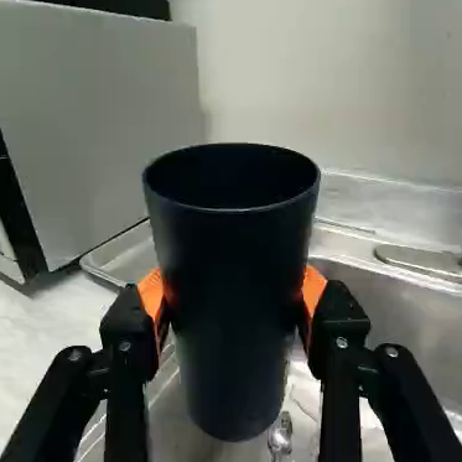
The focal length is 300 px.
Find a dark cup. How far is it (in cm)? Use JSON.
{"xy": [237, 224], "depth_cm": 9.9}
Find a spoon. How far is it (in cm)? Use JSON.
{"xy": [281, 431], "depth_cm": 41.4}
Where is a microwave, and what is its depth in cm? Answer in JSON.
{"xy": [9, 118], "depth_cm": 29.1}
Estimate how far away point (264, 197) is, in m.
0.174
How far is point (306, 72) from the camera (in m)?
0.498
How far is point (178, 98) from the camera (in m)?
0.505
